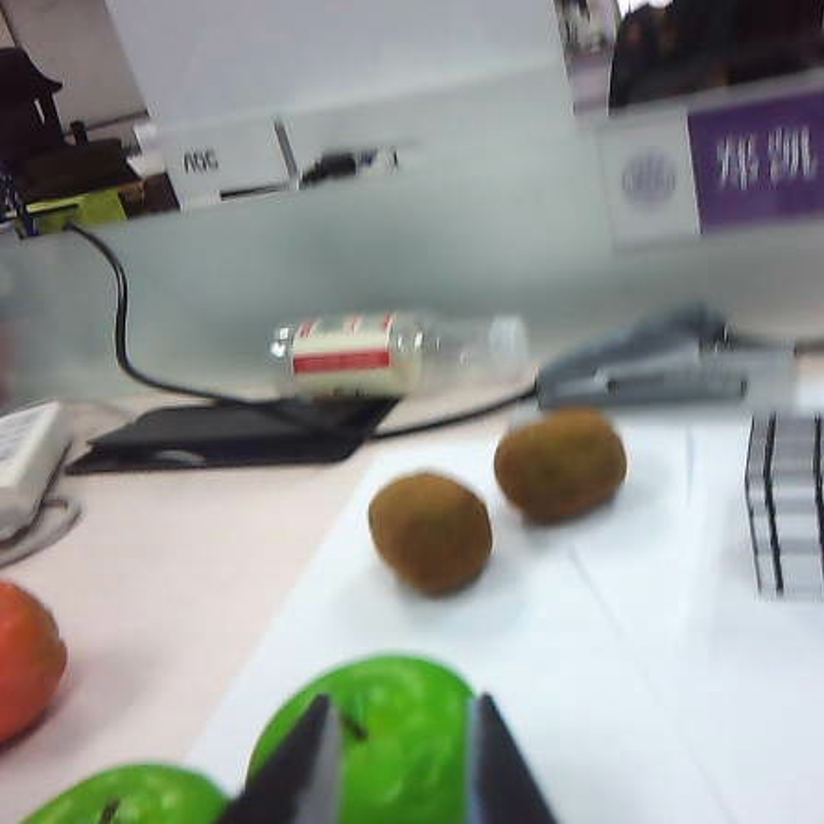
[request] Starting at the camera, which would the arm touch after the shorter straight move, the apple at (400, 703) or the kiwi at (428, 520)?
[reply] the apple
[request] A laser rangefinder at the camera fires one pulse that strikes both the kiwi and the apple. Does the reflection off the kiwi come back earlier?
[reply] no
